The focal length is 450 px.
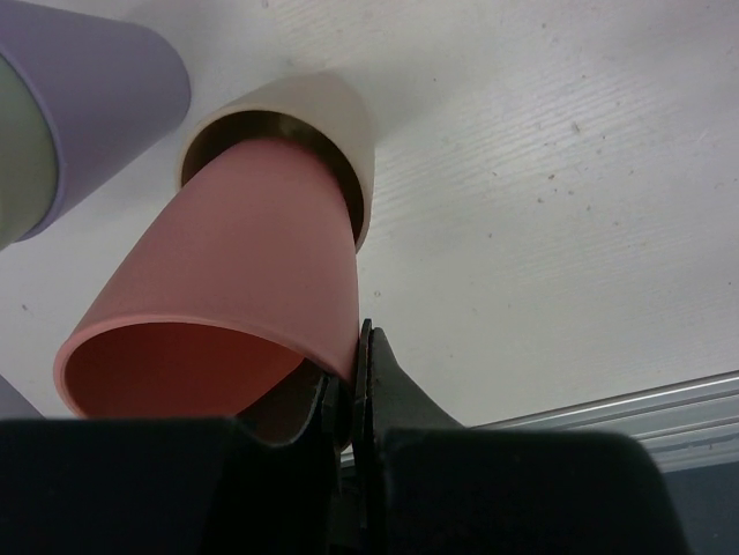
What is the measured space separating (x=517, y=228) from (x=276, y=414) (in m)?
0.24

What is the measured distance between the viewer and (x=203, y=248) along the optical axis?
110mm

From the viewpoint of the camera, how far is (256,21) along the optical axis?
0.784 ft

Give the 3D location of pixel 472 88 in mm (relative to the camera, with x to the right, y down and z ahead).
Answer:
(53, -106, 246)

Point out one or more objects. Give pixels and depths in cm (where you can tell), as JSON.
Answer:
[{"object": "cream tumbler", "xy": [335, 127]}, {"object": "coral tumbler", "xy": [231, 289], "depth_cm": 10.1}]

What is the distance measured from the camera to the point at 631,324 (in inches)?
12.28

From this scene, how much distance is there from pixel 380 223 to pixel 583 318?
0.516 feet

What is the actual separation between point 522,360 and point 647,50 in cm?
21.0

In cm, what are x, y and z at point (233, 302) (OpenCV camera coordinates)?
(-3.1, 0.5, 9.9)

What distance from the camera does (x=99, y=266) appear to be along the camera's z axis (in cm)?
33.2

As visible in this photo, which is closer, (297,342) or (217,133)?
(297,342)

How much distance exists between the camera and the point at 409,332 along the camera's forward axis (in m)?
0.33

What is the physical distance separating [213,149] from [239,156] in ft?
0.13

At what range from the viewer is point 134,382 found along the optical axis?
0.13m

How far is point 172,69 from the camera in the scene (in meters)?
0.24

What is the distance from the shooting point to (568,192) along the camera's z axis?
0.27m

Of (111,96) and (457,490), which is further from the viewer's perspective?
(111,96)

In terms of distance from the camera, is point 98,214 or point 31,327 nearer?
point 98,214
